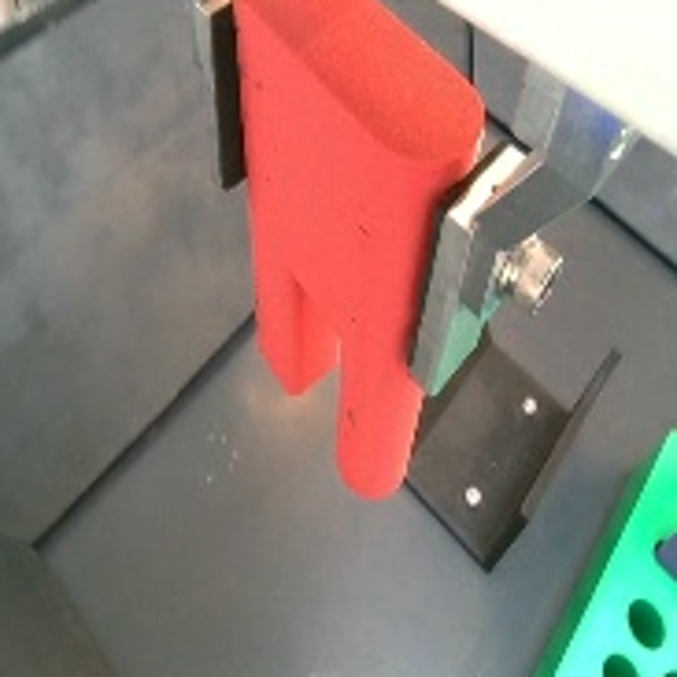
[request] Distance of the surface at <275, 334> from the lens in inches? Format: JSON
[reply] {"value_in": 7.8}
[request] What distance is the surface at <146, 249> from the camera at in inches? Format: JSON
[reply] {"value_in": 15.9}
[request] Which is the closer of the two, the surface at <46, 582> or the surface at <301, 356>? Format: JSON
[reply] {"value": "surface at <301, 356>"}
